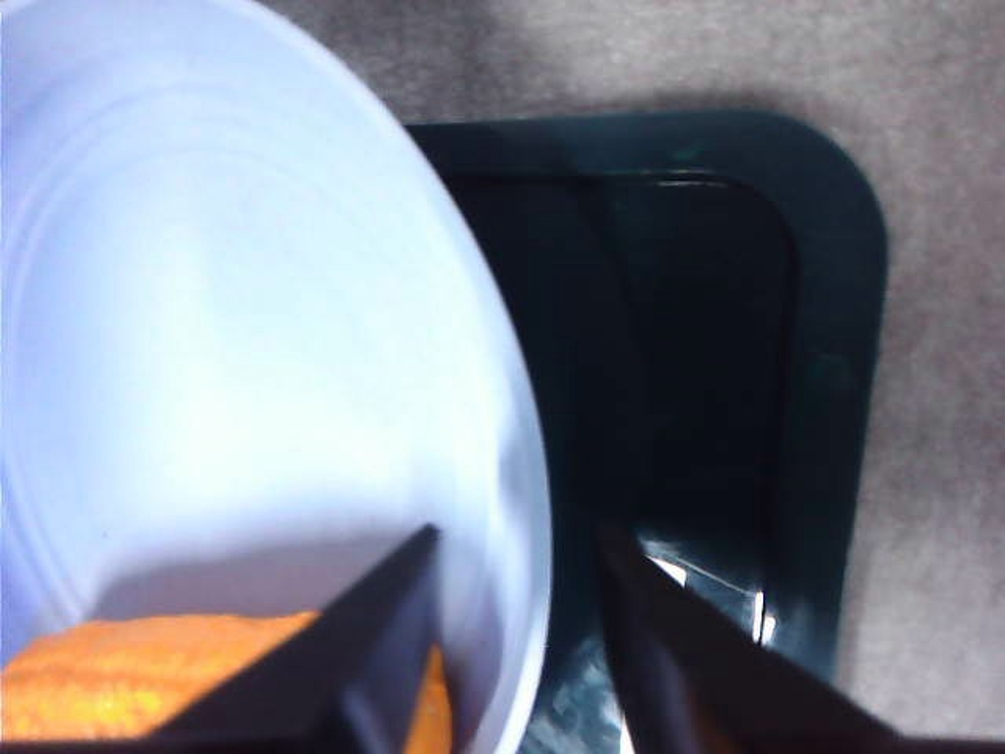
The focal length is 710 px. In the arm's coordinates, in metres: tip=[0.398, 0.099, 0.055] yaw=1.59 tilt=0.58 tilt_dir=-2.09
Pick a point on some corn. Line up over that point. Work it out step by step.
Corn: at (159, 685)
Where the gripper would land: (520, 544)
Offset right in the image ≈ -0.063 m
Offset up in the image ≈ -0.030 m
Image right, in the arm's axes = (cos(yaw), sin(yaw)) = (cos(1.59), sin(1.59)) = (-0.019, 1.000)
Image up, in the arm's axes = (-sin(yaw), cos(yaw)) = (-1.000, -0.019)
Move = offset right * image right + offset up * image up = -0.063 * (-0.019, 1.000) + (-0.030) * (-1.000, -0.019) = (0.031, -0.062) m
Goal = tip + move = (0.398, 0.099) + (0.031, -0.062) = (0.429, 0.037) m
Distance to move = sqrt(0.031^2 + (-0.062)^2) = 0.069 m
Already lined up (within 0.02 m)? 0.069 >= 0.02, so no
